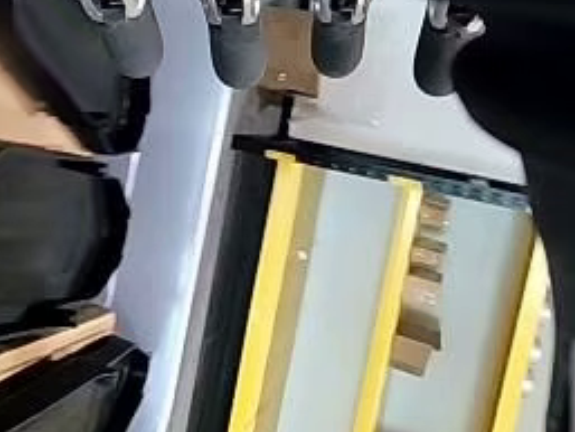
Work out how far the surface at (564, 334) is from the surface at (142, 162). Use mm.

554 mm

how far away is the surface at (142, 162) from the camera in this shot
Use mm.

599 mm

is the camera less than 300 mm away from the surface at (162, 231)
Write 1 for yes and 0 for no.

0

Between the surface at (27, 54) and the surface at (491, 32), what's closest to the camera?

the surface at (491, 32)

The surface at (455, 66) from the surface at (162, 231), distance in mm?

545 mm

